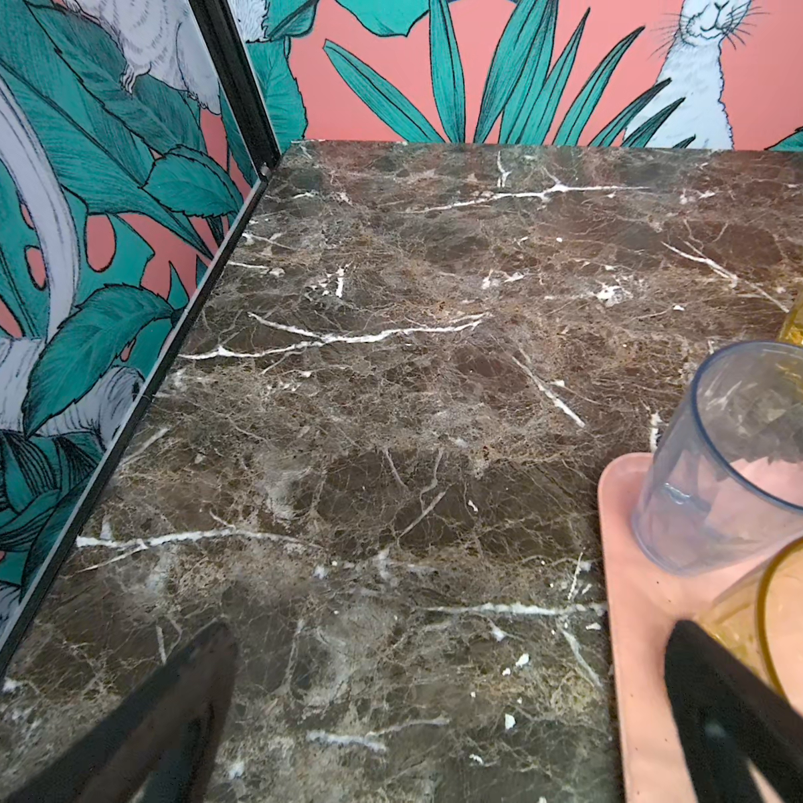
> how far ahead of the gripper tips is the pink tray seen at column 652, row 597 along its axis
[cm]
13.9 centimetres
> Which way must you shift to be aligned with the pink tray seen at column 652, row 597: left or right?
right
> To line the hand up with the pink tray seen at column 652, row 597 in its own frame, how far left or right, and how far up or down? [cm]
13.6 centimetres right, 15.4 centimetres down
